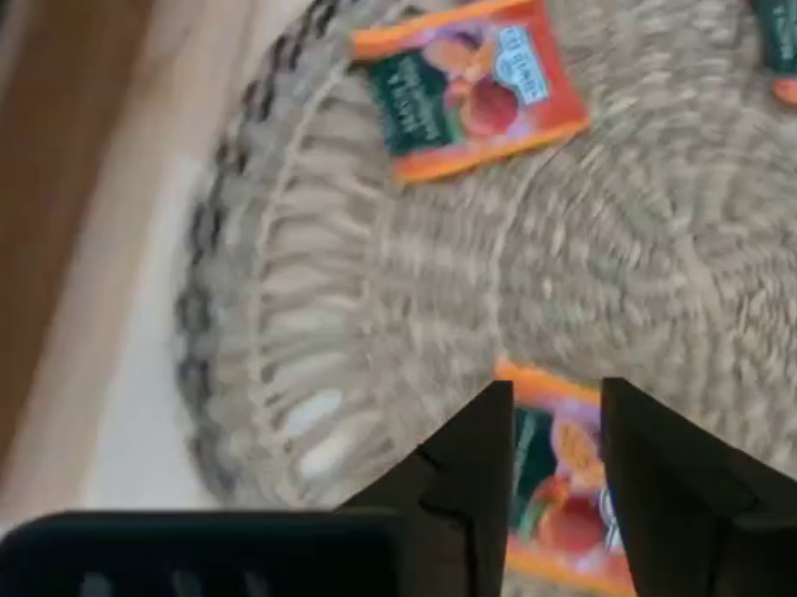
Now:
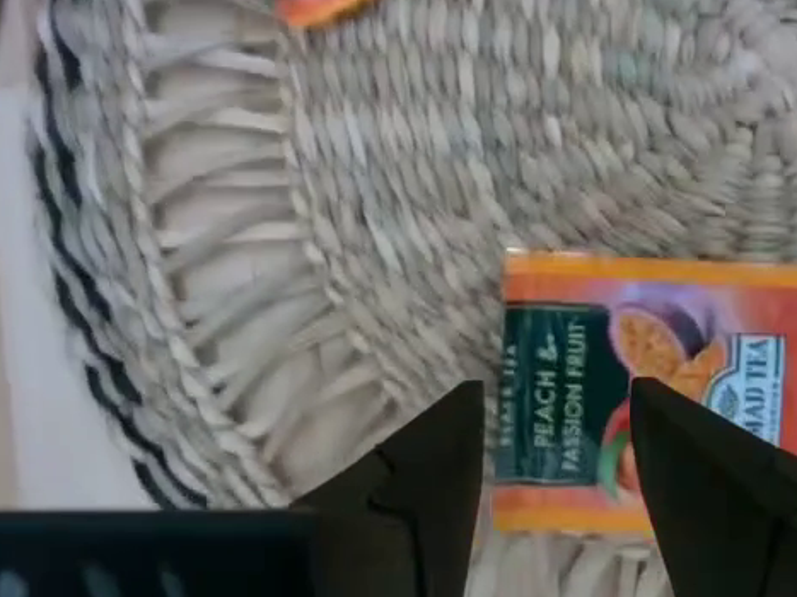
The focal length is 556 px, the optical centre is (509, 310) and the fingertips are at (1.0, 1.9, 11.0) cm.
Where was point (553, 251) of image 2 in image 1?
[528, 366]
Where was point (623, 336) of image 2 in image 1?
[559, 437]
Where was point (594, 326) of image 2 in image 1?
[541, 425]
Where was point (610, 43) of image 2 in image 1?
[596, 244]
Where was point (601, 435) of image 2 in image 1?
[529, 499]
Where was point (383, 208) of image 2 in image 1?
[421, 310]
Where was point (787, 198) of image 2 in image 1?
[684, 373]
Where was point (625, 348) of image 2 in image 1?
[559, 446]
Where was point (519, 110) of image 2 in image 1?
[528, 269]
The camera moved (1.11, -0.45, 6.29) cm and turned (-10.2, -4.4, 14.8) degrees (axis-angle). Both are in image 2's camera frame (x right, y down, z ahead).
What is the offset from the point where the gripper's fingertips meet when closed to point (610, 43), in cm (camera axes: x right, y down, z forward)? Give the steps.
Match in image 1: (596, 244)
Lens distortion: small
Without the rotation = (596, 244) rotated by (10.2, 4.4, -14.8) degrees = (610, 112)
Parallax in y = 112 - 43 = 69 px
Pixels from centre = 112 - 310 = -198 px
Depth = (focal length · move down - pixels from centre · move ahead) / parallax = (556 · (-0.45) - (-198) · 6.29) / 69 = (-250.2 - (-1245.42)) / 69 = 995.22 / 69 = 14.4 cm
Right of the camera = (x - centre x) · depth / focal length = (610 - 509) · 14.4 / 556 = 2.6 cm
Down from the camera = (y - centre y) · depth / focal length = (43 - 310) · 14.4 / 556 = -6.9 cm
From the fingertips = (right, down, depth) - fingertips = (2.6, -6.9, 14.4) - (1.0, 1.9, 11.0) = (1.6, -8.8, 3.4) cm
If I closed now, would that point be between the fingertips? no
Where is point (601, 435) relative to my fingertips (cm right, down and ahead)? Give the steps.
Match in image 1: (529, 499)
Lens distortion: small
Without the rotation = (529, 499) rotated by (10.2, 4.4, -14.8) degrees = (604, 380)
Parallax in y = 380 - 435 = -55 px
Pixels from centre = 380 - 310 = 70 px
Depth = (focal length · move down - pixels from centre · move ahead) / parallax = (556 · (-0.45) - 70 · 6.29) / (-55) = (-250.2 - 440.3) / (-55) = -690.5 / (-55) = 12.6 cm
Right of the camera = (x - centre x) · depth / focal length = (601 - 509) · 12.6 / 556 = 2.1 cm
Down from the camera = (y - centre y) · depth / focal length = (435 - 310) · 12.6 / 556 = 2.8 cm
From the fingertips = (right, down, depth) - fingertips = (2.1, 2.8, 12.6) - (1.0, 1.9, 11.0) = (1.1, 0.9, 1.6) cm
If I closed now, would that point be between the fingertips? maybe
